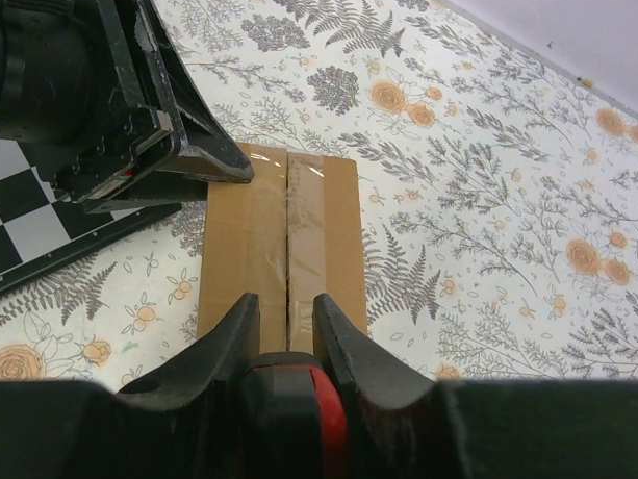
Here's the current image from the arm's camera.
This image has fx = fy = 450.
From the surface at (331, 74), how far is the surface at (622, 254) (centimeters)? approximately 36.5 centimeters
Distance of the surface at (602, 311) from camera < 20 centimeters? no
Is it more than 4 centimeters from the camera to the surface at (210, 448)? yes
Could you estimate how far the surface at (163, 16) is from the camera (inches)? approximately 17.9 inches
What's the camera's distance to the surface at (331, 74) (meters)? approximately 0.485 meters
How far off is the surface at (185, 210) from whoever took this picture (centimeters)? approximately 38.3 centimeters
